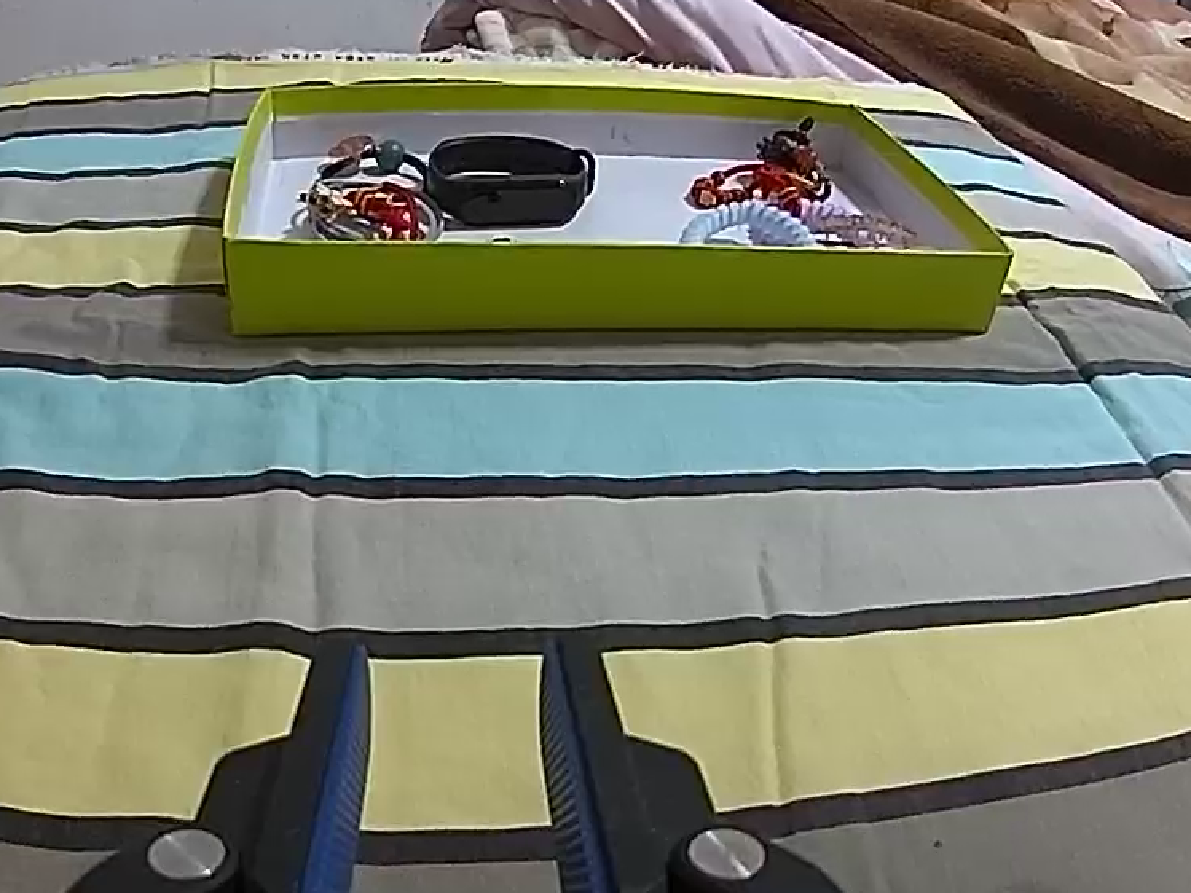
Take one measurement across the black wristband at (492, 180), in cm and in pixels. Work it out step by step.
Actual size ≈ 6.6 cm
Opposite edges: (423, 180), (595, 180)
Size in the image = 595 − 423 = 172 px
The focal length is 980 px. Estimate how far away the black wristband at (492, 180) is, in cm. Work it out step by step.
Distance from the camera = focal length × actual size ÷ size in the image = 980 × 6.6 ÷ 172 = 37.6 cm
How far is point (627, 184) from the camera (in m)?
0.407
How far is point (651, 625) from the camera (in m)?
0.223
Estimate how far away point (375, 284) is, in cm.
30.1
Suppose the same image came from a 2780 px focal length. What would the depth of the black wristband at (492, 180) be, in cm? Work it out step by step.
Distance from the camera = focal length × actual size ÷ size in the image = 2780 × 6.6 ÷ 172 = 106.7 cm
